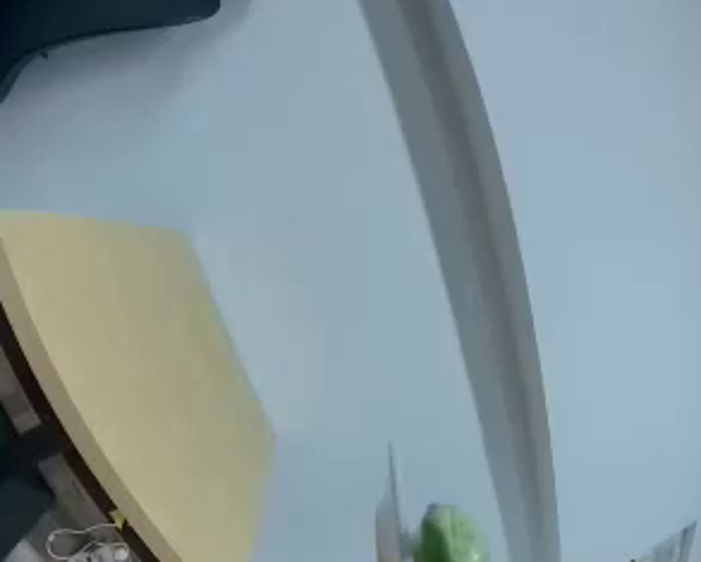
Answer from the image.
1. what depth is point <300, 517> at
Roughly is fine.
1.00 m
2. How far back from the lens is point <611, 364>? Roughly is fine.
0.89 m
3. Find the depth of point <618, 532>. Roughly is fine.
0.95 m
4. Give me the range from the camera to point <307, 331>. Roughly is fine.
0.98 m
